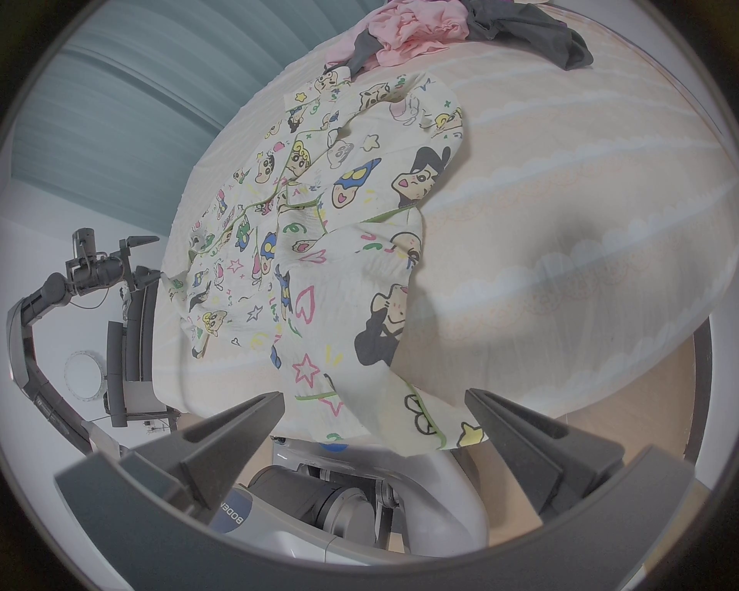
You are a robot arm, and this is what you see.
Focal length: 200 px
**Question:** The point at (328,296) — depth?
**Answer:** 11.5cm

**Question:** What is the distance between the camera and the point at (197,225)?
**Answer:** 41.9cm

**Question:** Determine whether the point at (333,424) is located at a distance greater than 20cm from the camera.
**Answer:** No

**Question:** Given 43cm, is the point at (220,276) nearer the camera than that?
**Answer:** Yes

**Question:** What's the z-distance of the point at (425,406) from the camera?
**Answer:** 10.4cm

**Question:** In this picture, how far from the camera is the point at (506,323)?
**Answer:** 10.8cm

